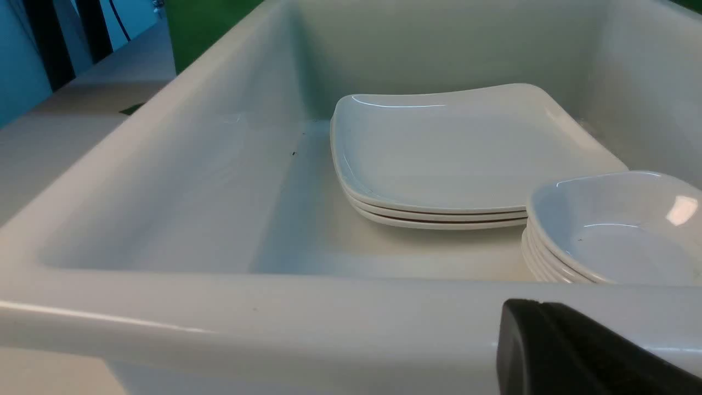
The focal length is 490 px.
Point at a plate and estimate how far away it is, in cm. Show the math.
Position in the image: (452, 152)
Edges: (333, 159), (597, 142)
Apparent span = √((597 - 333)² + (159 - 142)²) = 265 px
Actual span ≈ 23.6 cm
Depth = focal length × actual span / apparent span = 490 × 23.6 / 265 = 43.6 cm
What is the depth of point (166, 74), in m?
0.802
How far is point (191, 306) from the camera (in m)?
0.147
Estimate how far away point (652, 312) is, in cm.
13.1
